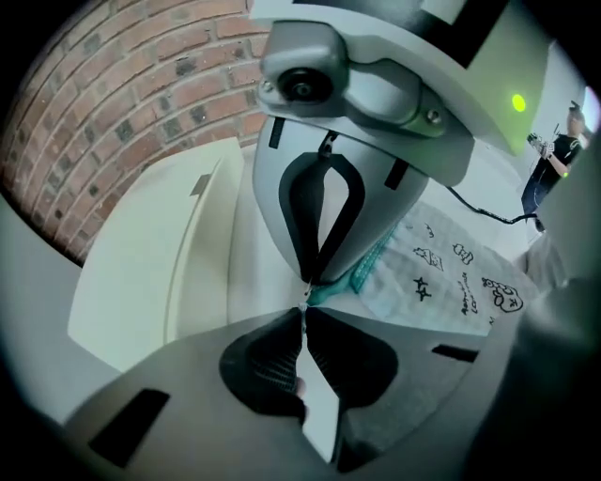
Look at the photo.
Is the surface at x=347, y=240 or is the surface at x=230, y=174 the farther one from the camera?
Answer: The surface at x=230, y=174 is deeper.
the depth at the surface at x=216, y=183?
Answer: Depth: 130 millimeters.
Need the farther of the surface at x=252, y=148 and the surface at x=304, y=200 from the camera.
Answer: That's the surface at x=252, y=148.
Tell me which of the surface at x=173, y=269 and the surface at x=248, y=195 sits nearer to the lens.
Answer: the surface at x=173, y=269
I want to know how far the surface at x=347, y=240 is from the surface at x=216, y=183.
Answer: 139 millimeters
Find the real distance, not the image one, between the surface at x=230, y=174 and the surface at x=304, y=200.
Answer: Roughly 132 millimeters in a straight line.
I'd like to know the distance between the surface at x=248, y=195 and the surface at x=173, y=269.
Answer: That's roughly 150 millimeters.
